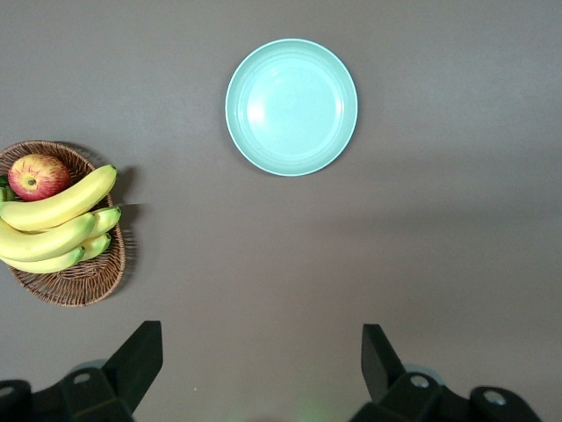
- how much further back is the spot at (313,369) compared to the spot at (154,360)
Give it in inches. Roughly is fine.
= 20
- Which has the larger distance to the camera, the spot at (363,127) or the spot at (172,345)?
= spot at (172,345)
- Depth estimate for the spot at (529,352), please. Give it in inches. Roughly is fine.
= 25
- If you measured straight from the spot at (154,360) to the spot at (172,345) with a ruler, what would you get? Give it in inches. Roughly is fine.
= 21
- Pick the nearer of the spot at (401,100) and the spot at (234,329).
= spot at (401,100)
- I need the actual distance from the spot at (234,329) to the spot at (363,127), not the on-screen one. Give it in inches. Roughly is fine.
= 16
